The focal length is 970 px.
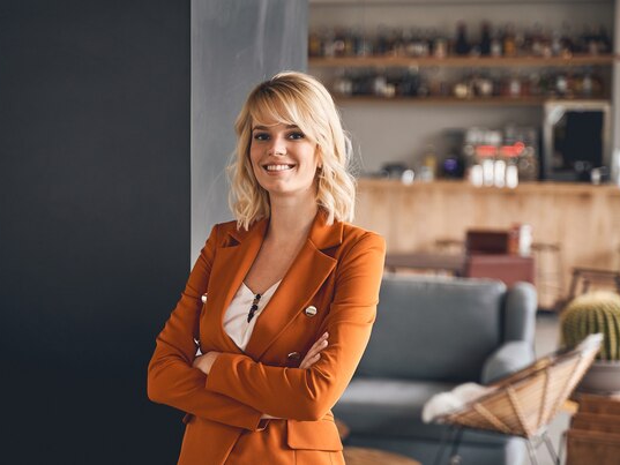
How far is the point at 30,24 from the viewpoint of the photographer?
2.35 metres

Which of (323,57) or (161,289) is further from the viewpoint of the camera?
(323,57)

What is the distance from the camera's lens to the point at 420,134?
11379mm

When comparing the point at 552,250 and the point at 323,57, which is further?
the point at 323,57

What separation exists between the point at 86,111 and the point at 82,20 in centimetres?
22

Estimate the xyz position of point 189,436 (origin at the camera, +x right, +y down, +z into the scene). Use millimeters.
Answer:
(-240, 408, 1932)

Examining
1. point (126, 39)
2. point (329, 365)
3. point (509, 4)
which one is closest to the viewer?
point (329, 365)

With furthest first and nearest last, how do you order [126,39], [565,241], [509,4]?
[509,4]
[565,241]
[126,39]

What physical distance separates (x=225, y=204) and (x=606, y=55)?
8.06 meters

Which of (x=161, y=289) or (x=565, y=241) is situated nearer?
(x=161, y=289)

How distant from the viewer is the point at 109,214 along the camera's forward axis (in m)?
2.34

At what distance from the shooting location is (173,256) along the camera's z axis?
230 cm

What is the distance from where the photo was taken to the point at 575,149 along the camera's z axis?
34.7ft

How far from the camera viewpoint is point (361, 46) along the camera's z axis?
37.0 feet

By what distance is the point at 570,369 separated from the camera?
3.77 metres

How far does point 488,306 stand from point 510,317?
0.13 meters

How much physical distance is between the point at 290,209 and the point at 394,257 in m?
5.42

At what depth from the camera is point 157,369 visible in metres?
1.96

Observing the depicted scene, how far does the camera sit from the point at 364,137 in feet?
38.0

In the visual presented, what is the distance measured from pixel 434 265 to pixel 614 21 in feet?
15.6

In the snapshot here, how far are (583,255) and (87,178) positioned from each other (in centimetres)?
695

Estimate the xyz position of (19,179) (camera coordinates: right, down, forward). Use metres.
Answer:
(-0.72, -0.13, 2.40)

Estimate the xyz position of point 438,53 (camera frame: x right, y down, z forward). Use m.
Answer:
(1.43, -1.99, 10.74)
